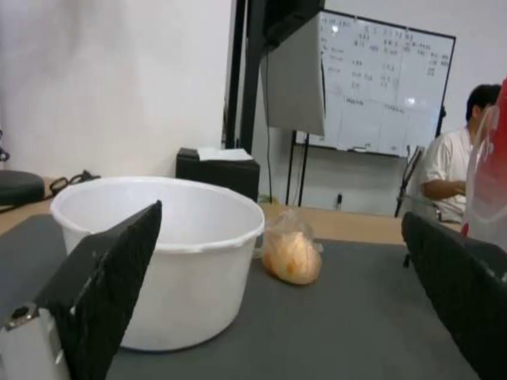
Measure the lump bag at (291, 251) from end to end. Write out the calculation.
Real span: about 8.1 cm
Edges: (268, 270), (311, 236)
Span in pixels = sqrt((311 - 268)^2 + (270 - 236)^2) = 55 px
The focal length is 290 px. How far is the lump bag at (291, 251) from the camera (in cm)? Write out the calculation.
Depth = focal length * real span / span in pixels = 290 * 8.1 / 55 = 42.7 cm
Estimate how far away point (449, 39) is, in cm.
289.1
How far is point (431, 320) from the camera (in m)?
0.409
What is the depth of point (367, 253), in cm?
60.7
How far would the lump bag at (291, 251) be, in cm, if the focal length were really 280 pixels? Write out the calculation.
Depth = focal length * real span / span in pixels = 280 * 8.1 / 55 = 41.2 cm
